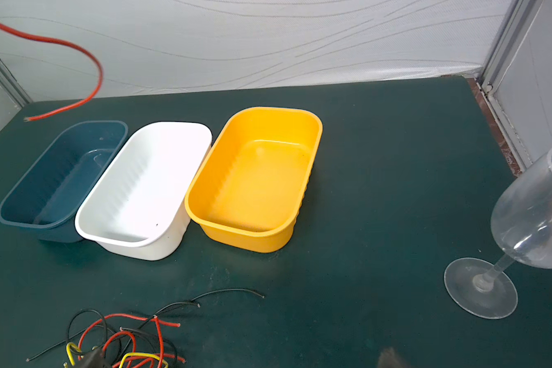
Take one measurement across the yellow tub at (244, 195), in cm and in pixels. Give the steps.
Actual span ≈ 16.6 cm
Edges: (205, 159), (305, 189)
Span in pixels = √((305 - 205)² + (189 - 159)²) = 104 px
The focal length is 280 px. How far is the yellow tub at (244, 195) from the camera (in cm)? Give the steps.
Depth = focal length × actual span / span in pixels = 280 × 16.6 / 104 = 44.7 cm
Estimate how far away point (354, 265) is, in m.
0.361
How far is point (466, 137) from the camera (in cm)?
45.0
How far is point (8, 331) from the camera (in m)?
0.398
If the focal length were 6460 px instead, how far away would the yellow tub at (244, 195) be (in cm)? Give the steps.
Depth = focal length × actual span / span in pixels = 6460 × 16.6 / 104 = 1031.1 cm
